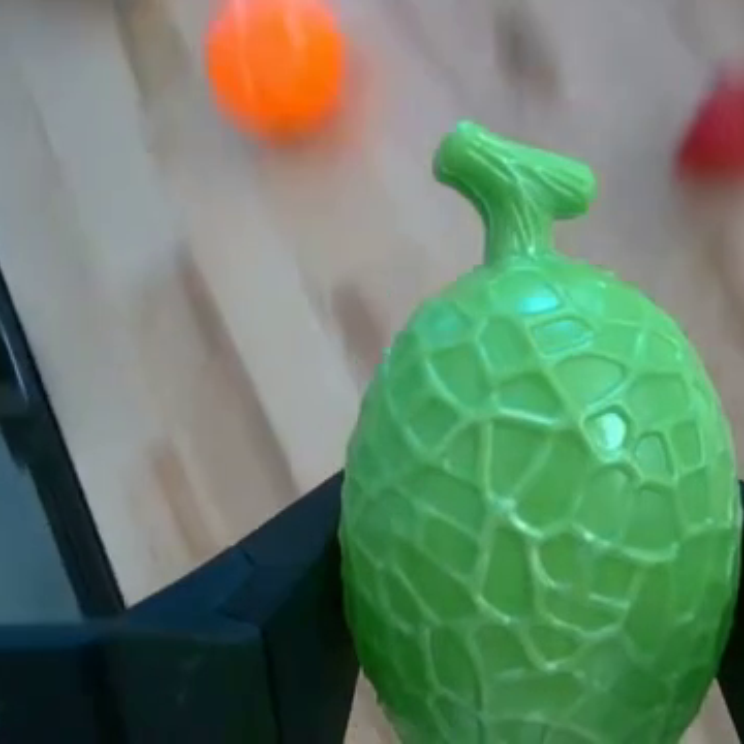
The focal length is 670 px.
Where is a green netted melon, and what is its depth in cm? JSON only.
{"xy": [542, 503], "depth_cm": 6.2}
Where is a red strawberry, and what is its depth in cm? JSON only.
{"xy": [730, 145], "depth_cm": 21.7}
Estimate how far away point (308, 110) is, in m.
0.255
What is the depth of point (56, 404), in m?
0.301
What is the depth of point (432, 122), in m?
0.253
